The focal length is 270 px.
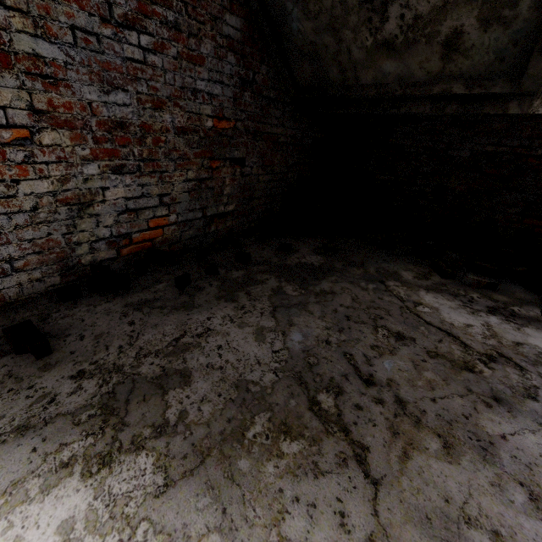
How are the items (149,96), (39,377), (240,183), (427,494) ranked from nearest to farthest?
(427,494), (39,377), (149,96), (240,183)

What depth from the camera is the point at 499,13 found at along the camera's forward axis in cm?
191

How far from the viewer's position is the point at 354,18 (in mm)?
2326

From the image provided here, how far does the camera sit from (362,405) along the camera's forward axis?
1.31 metres

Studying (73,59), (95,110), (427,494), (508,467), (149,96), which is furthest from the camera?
(149,96)

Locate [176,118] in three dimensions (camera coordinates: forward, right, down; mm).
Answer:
(2318, -808, -1308)

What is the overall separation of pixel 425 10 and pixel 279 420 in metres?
3.01

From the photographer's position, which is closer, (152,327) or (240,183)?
(152,327)

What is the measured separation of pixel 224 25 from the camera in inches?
95.0

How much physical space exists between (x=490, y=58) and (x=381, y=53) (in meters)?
0.87

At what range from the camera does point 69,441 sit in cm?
106

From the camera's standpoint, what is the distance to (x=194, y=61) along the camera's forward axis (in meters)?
2.29

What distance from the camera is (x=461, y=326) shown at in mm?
1963

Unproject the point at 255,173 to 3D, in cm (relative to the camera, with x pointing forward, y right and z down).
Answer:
(335, -19, -121)

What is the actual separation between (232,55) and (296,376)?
9.46 feet

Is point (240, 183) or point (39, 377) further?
point (240, 183)

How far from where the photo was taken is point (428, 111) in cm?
280

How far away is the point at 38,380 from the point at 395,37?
351 centimetres

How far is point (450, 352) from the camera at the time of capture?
1.70 m

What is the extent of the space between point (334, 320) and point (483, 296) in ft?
4.99

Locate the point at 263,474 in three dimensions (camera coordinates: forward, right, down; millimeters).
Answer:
(1008, -27, 757)

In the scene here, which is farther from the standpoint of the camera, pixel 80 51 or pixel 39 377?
pixel 80 51

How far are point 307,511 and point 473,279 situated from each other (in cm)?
250
